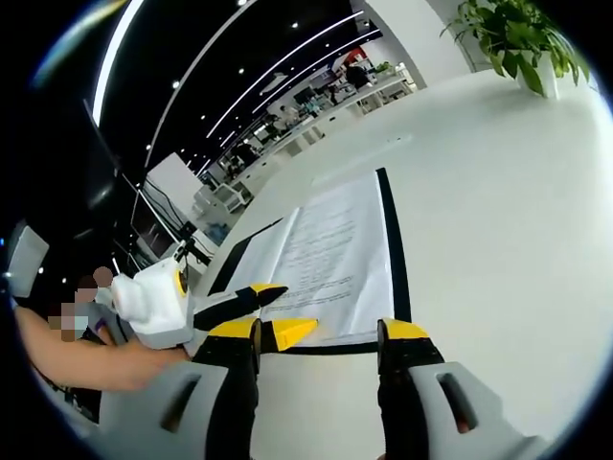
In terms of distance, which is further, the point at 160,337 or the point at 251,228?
the point at 251,228

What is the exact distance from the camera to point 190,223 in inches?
147.40

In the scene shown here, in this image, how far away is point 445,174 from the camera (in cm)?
23.6

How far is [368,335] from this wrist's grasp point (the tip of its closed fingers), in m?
0.06

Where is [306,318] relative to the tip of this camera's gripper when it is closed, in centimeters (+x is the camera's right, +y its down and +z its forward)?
(-1.4, 3.1, 8.4)

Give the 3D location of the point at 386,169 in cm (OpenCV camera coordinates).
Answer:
(13.5, -12.2, 35.0)

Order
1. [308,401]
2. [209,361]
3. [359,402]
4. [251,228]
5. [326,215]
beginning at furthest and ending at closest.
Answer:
1. [251,228]
2. [326,215]
3. [308,401]
4. [359,402]
5. [209,361]

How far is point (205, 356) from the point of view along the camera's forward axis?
6.4 cm

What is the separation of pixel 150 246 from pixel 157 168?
4172 mm

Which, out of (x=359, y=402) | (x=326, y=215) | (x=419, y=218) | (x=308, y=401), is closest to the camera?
(x=359, y=402)

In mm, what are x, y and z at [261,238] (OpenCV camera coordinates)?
(-134, 10, 493)

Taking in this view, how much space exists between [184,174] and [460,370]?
4984mm

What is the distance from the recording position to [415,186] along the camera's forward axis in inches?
10.39

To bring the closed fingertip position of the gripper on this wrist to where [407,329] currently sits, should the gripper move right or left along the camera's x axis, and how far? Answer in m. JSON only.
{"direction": "right", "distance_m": 0.042}

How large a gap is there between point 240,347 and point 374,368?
116mm

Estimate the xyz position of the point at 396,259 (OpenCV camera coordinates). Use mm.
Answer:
(85, 26, 199)

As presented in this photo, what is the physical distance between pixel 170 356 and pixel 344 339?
0.17 meters

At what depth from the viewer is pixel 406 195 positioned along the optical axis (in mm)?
263

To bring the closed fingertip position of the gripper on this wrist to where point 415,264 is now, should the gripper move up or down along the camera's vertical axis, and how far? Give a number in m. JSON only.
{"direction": "up", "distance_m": 0.032}

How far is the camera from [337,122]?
82.91 inches

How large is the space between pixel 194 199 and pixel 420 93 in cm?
408.6

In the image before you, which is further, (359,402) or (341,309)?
(341,309)

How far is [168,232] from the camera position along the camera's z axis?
0.55m

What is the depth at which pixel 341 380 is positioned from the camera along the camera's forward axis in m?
0.14

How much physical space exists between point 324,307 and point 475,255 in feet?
0.53

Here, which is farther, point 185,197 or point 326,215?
point 185,197

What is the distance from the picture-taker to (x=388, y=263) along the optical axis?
7.74 inches
